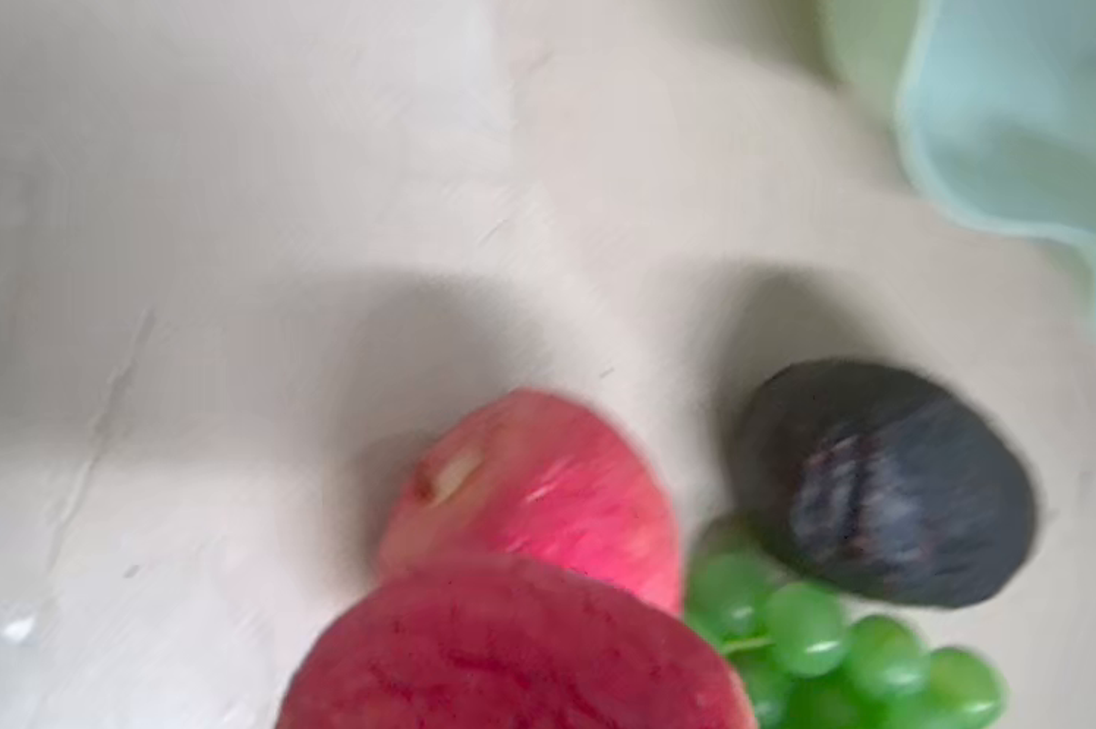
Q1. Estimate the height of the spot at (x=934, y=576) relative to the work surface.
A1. 5 centimeters

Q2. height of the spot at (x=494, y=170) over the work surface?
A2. 0 centimeters

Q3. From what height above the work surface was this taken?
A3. 19 centimeters

